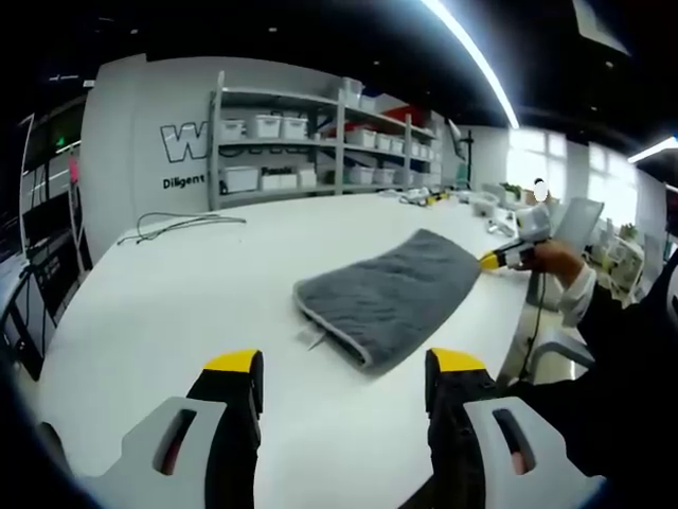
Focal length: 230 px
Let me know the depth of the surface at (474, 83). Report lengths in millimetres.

2658 mm

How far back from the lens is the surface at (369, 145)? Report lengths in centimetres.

306.0 cm

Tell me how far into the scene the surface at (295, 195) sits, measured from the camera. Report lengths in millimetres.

3021 mm

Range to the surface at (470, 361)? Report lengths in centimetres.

8.6 cm

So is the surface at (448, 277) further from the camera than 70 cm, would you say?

No

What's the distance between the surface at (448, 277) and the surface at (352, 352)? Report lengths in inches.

7.7 in

